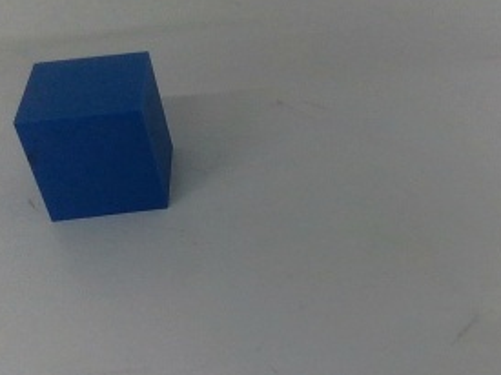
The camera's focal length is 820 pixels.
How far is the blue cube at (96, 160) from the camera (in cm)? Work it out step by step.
True size ≈ 7.1 cm
Edges: (84, 59), (103, 216)
Apparent size = √((103 − 84)² + (216 − 59)²) = 158 px
Distance from the camera = focal length × true size ÷ apparent size = 820 × 7.1 ÷ 158 = 36.8 cm
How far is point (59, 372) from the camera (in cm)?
30.1
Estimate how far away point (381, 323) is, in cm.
31.0
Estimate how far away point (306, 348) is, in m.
0.302
